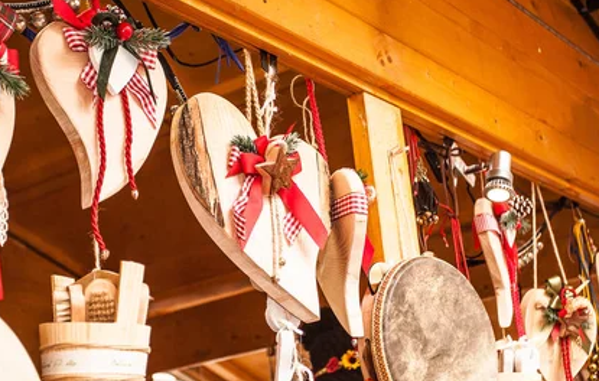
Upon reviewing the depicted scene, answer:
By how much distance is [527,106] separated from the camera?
267cm

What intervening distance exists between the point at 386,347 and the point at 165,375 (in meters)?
2.66

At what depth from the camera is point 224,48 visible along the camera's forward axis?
1.76 m

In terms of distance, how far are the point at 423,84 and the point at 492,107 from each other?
1.19 ft

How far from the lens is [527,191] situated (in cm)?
341

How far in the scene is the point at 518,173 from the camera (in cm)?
261

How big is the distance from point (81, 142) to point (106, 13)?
0.67ft

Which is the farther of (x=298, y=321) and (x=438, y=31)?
(x=438, y=31)

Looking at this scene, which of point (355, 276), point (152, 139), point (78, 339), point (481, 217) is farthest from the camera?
point (481, 217)

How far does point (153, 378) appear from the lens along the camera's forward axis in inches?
159

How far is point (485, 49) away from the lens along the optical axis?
258cm

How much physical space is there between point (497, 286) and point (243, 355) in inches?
83.2

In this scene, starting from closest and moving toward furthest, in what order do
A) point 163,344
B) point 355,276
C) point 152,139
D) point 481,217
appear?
1. point 152,139
2. point 355,276
3. point 481,217
4. point 163,344

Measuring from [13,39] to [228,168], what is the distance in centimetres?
150

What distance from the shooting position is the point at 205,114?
154 cm

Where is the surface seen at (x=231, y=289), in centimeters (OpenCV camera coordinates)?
(-24, 36, 353)

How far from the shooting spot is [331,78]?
195 cm

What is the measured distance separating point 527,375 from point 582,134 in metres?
1.16

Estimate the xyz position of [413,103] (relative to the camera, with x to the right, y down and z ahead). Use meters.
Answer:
(0.25, -0.19, 2.15)

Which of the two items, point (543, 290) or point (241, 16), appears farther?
point (543, 290)

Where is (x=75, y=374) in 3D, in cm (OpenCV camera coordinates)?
(-27, 22, 119)

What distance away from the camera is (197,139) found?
1510 millimetres

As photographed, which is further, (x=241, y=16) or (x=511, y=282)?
(x=511, y=282)
